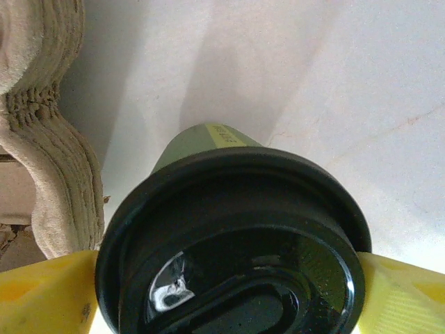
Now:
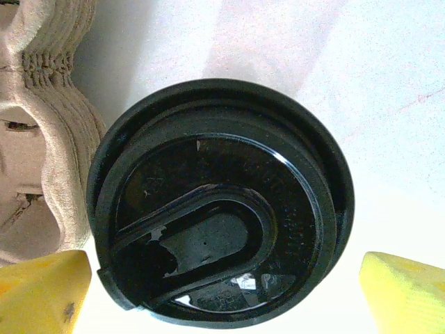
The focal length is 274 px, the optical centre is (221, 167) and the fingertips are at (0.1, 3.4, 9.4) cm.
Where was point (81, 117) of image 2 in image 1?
[71, 153]
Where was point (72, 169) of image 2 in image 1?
[65, 213]
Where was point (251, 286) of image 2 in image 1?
out of view
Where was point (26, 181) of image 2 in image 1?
[11, 211]
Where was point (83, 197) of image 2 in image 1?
[77, 237]
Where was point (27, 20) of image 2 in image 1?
[11, 63]
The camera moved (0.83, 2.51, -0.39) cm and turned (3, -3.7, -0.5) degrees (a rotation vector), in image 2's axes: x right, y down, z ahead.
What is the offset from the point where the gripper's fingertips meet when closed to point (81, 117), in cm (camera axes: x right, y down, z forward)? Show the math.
Match in image 1: (71, 153)
Lens distortion: small
With the camera's turn undone = (71, 153) rotated by (-3, 3.7, 0.5) degrees = (93, 166)
Parallax in y = 166 − 117 = 49 px
Pixels from centre = 166 − 167 = -1 px
Depth = (focal length × move down − pixels from centre × move ahead) / parallax = (274 × 2.51 − (-1) × (-0.39)) / 49 = (687.74 − 0.39) / 49 = 687.35 / 49 = 14.0 cm
Right of the camera = (x − centre x) × depth / focal length = (81 − 221) × 14.0 / 274 = -7.2 cm
Down from the camera = (y − centre y) × depth / focal length = (117 − 167) × 14.0 / 274 = -2.6 cm
Offset = (right, down, depth) − fingertips = (-7.2, -2.6, 14.0) − (0.1, 3.4, 9.4) = (-7.3, -6.0, 4.6) cm
Between the fingers? no
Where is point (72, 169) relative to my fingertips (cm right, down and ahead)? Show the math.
Match in image 1: (65, 213)
Lens distortion: small
With the camera's turn undone = (65, 213) rotated by (-3, 3.7, 0.5) degrees = (86, 225)
Parallax in y = 225 − 169 = 56 px
Pixels from centre = 225 − 167 = 58 px
Depth = (focal length × move down − pixels from centre × move ahead) / parallax = (274 × 2.51 − 58 × (-0.39)) / 56 = (687.74 − (-22.62)) / 56 = 710.36 / 56 = 12.7 cm
Right of the camera = (x − centre x) × depth / focal length = (72 − 221) × 12.7 / 274 = -6.9 cm
Down from the camera = (y − centre y) × depth / focal length = (169 − 167) × 12.7 / 274 = 0.1 cm
Offset = (right, down, depth) − fingertips = (-6.9, 0.1, 12.7) − (0.1, 3.4, 9.4) = (-7.0, -3.3, 3.3) cm
Between the fingers? no
